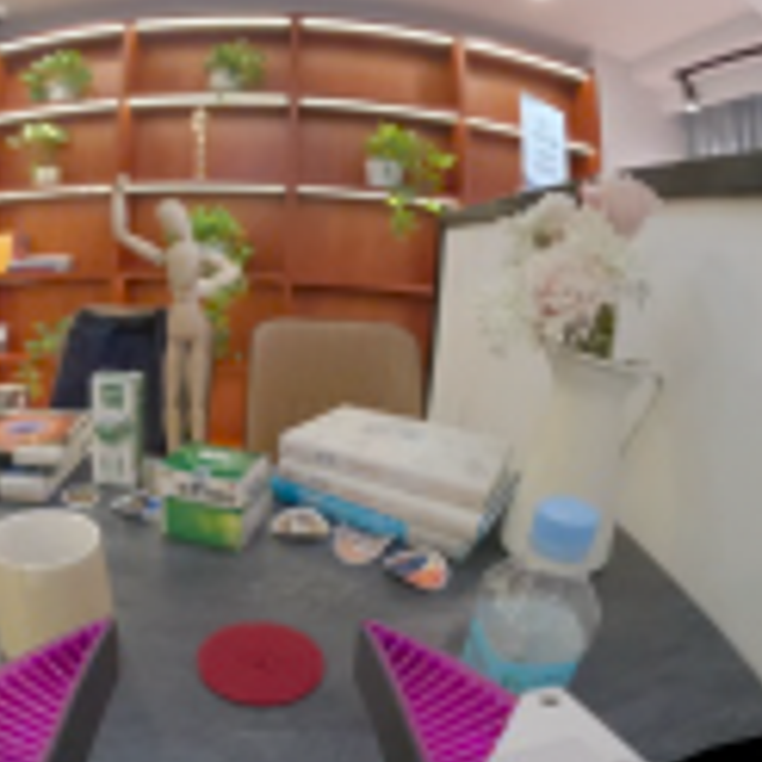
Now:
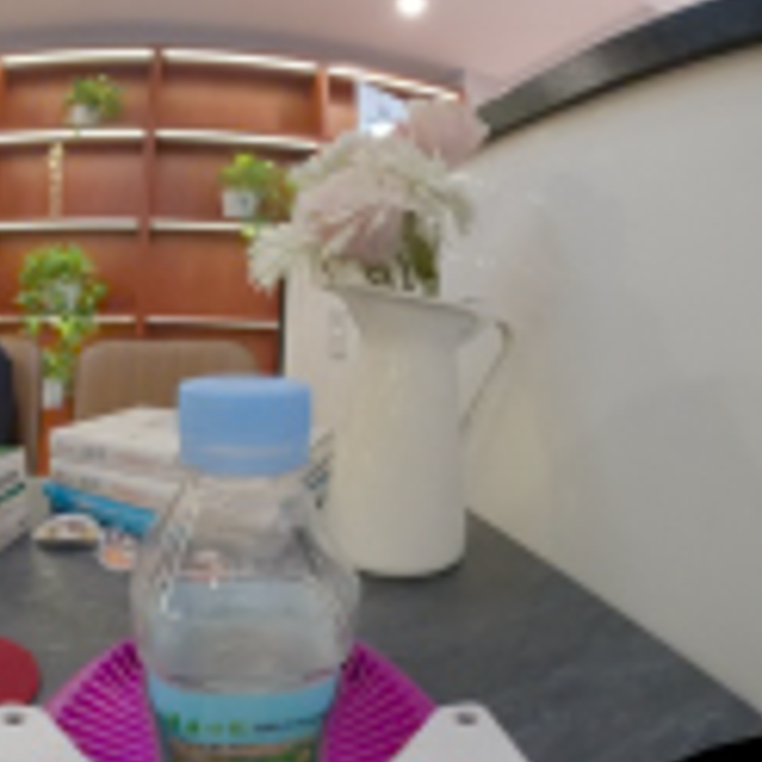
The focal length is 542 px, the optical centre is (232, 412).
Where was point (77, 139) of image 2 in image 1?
[220, 104]
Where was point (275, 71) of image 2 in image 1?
[412, 42]
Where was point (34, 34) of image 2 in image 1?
out of view
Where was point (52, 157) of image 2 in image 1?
[195, 121]
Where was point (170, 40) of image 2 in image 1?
[306, 9]
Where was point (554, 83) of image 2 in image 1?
[714, 172]
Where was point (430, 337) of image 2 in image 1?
[610, 393]
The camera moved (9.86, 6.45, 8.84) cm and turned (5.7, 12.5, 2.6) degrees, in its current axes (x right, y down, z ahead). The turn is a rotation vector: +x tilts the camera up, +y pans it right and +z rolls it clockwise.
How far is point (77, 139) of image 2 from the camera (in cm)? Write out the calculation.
Same point in image 1: (220, 104)
Lens distortion: too large to triangulate
Depth ≈ 215.0 cm
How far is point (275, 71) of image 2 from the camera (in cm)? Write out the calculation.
Same point in image 1: (412, 42)
Lens distortion: too large to triangulate
Depth ≈ 223.1 cm
